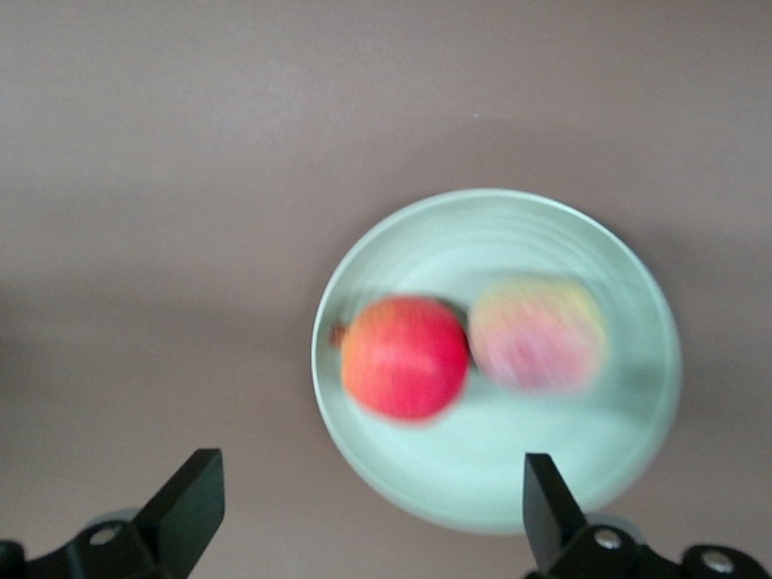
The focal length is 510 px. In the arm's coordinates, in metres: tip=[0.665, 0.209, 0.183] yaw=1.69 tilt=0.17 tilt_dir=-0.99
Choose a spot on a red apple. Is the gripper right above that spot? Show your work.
Red apple: at (404, 347)
Where the gripper would land: (424, 342)
Gap right in the picture ≈ -0.010 m
Gap up in the picture ≈ -0.002 m
Picture right, in the arm's axes = (cos(yaw), sin(yaw)) = (cos(1.69), sin(1.69)) = (-0.119, 0.993)
Picture up, in the arm's axes = (-sin(yaw), cos(yaw)) = (-0.993, -0.119)
Move = gap right × picture right + gap up × picture up = -0.010 × (-0.119, 0.993) + (-0.002) × (-0.993, -0.119) = (0.003, -0.010) m
Goal = tip + move = (0.665, 0.209) + (0.003, -0.010) = (0.668, 0.199) m
Length of the move = √(0.003² + (-0.010)²) = 0.010 m
Lined up (within 0.02 m)? 0.010 < 0.02, so yes
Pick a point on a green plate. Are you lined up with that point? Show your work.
Green plate: at (451, 470)
Where the gripper would land: (424, 342)
Gap right in the picture ≈ 0.013 m
Gap up in the picture ≈ -0.110 m
Picture right, in the arm's axes = (cos(yaw), sin(yaw)) = (cos(1.69), sin(1.69)) = (-0.119, 0.993)
Picture up, in the arm's axes = (-sin(yaw), cos(yaw)) = (-0.993, -0.119)
Move = gap right × picture right + gap up × picture up = 0.013 × (-0.119, 0.993) + (-0.110) × (-0.993, -0.119) = (0.108, 0.026) m
Goal = tip + move = (0.665, 0.209) + (0.108, 0.026) = (0.773, 0.235) m
Length of the move = √(0.108² + 0.026²) = 0.111 m
Lined up (within 0.02 m)? 0.111 ≥ 0.02, so no
